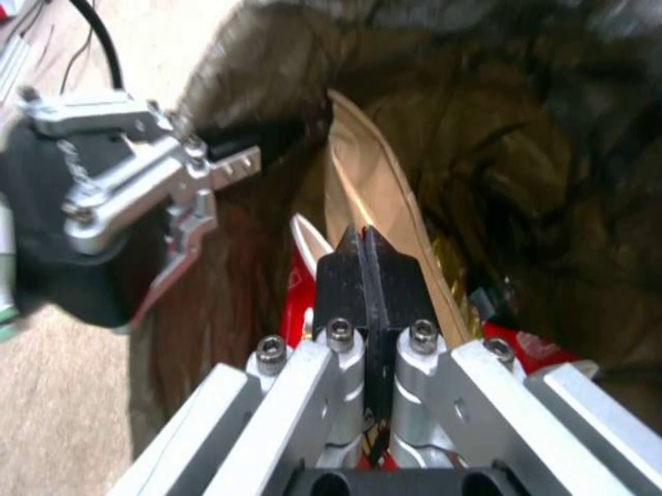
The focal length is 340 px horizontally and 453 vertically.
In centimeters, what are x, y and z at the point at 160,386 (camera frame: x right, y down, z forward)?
(-9.5, 5.7, 18.2)

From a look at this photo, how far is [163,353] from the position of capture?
0.18 meters

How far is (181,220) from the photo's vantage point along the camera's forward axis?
151mm

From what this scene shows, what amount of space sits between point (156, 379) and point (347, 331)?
0.453 ft

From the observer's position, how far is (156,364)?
0.18 m

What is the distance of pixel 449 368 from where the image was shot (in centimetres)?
7.9

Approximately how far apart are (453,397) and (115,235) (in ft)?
0.40

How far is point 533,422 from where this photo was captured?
6.2 cm

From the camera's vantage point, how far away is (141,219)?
133 mm

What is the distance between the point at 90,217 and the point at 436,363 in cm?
12.3

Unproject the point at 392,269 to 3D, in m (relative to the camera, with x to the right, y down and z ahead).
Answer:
(0.019, 0.006, 0.116)

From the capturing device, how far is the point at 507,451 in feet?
0.21

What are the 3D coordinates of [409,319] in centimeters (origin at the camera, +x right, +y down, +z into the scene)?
(2.2, 1.6, 9.8)

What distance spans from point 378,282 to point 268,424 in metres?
0.06

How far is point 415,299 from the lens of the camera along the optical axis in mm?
106

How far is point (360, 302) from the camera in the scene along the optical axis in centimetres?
10.5
